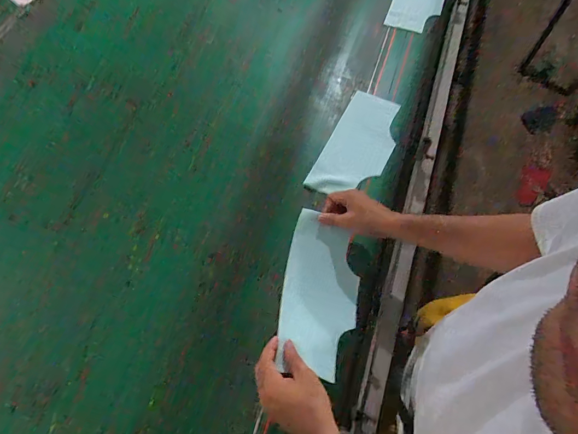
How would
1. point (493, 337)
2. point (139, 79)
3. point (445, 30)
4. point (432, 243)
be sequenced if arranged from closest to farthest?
point (493, 337)
point (432, 243)
point (139, 79)
point (445, 30)

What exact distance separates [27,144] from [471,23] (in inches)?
50.39

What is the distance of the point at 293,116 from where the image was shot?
0.860 metres

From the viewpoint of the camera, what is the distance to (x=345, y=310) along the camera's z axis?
63.1 centimetres

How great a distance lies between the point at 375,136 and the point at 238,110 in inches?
12.83

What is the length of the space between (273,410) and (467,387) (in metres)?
0.250

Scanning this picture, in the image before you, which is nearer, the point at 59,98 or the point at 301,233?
the point at 301,233

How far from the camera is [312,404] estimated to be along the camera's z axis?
483mm

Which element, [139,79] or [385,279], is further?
[139,79]

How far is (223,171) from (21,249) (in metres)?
0.589

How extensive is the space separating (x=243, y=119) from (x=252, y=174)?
134 millimetres

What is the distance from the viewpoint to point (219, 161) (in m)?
0.893

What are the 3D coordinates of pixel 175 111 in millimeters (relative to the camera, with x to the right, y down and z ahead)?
(-278, -258, 898)

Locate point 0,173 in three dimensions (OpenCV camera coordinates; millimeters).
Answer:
(-722, -108, 933)

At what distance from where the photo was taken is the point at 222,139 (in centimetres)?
87.6

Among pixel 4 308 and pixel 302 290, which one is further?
pixel 4 308

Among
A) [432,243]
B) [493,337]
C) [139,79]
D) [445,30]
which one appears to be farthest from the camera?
[445,30]

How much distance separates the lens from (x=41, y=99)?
0.928m

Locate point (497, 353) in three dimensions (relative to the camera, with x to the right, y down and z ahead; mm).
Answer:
(188, 123, 316)

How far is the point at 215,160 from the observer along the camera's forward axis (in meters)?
0.890

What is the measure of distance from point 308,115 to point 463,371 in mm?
647

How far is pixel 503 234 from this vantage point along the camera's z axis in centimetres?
53.0

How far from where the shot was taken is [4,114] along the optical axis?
90.8 cm
